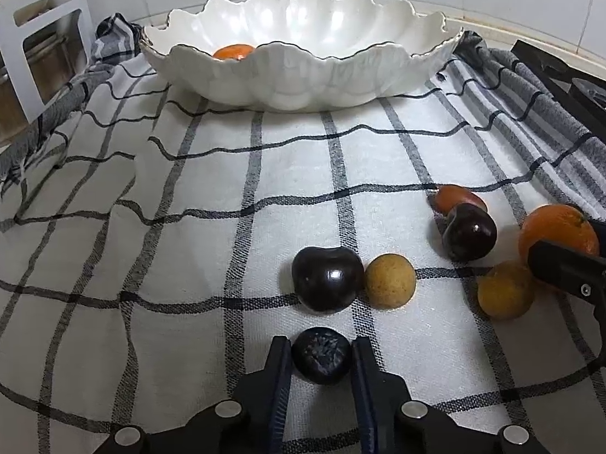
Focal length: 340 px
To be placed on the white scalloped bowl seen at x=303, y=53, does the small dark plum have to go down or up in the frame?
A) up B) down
A)
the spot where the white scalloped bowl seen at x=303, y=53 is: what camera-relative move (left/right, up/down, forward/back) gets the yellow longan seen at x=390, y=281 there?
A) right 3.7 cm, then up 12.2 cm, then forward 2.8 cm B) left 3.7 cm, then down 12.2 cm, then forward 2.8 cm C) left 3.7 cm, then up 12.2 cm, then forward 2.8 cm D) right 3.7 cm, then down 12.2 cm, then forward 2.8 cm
C)
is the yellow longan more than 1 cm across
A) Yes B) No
A)
